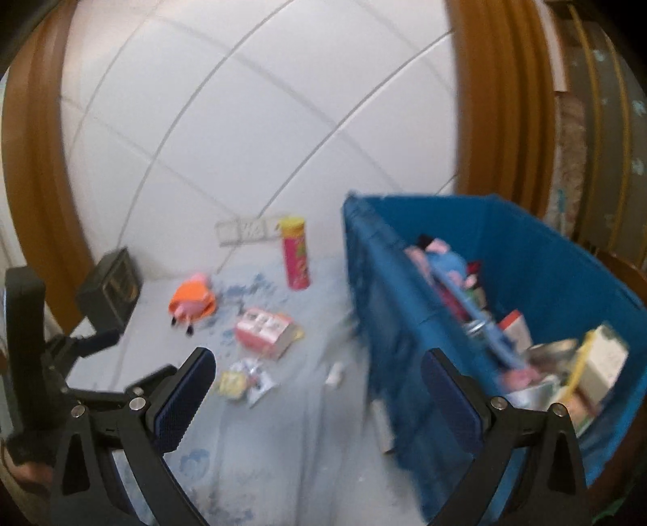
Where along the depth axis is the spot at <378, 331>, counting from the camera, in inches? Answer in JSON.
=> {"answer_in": 12.3}
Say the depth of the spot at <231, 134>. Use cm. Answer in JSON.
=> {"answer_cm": 62.8}
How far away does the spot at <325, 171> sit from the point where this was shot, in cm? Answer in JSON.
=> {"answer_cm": 72.5}
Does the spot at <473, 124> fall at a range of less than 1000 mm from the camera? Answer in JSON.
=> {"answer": true}
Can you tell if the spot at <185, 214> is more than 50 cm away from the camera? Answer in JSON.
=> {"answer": true}
